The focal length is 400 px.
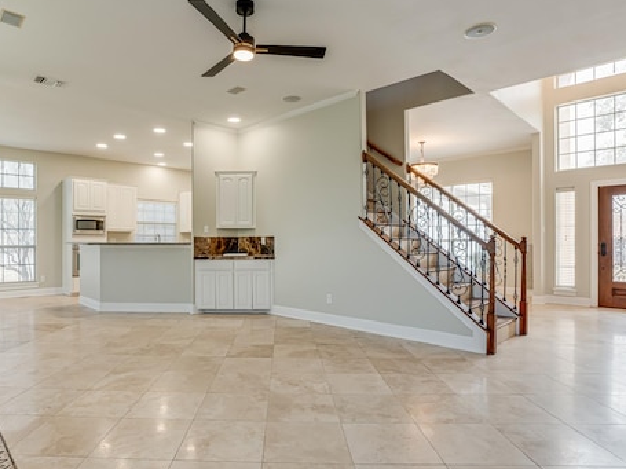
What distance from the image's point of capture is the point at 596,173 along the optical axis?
7107 millimetres

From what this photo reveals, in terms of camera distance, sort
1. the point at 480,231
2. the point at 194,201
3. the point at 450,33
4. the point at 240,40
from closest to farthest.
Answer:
the point at 240,40
the point at 450,33
the point at 194,201
the point at 480,231

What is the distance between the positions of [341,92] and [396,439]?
4.14 metres

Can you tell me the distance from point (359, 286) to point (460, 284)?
136 cm

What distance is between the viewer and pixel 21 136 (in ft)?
22.0

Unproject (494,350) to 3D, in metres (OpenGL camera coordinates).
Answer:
(1.78, -1.15, -4.16)

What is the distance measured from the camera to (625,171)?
6870 millimetres

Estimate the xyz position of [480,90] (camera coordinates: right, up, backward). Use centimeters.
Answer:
(203, 178, -517)

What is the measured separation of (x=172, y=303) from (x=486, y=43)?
523 centimetres

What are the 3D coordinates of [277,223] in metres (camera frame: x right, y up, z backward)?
(-0.57, 0.17, -6.04)

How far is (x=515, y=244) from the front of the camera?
5.13 metres

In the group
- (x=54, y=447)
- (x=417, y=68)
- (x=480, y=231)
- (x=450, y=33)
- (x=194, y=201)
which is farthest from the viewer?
(x=480, y=231)

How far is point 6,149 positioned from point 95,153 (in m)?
1.64

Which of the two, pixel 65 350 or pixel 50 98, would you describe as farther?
pixel 50 98

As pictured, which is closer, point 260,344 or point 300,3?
point 300,3

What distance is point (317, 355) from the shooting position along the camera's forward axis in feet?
12.8

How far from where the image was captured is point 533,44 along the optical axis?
3.97m

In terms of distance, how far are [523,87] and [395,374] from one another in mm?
5511

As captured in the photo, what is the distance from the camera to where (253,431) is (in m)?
2.29

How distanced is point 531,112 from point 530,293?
129 inches

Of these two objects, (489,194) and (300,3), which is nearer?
(300,3)

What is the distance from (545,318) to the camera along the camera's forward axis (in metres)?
6.09

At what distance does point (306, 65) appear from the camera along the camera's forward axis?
4234 millimetres
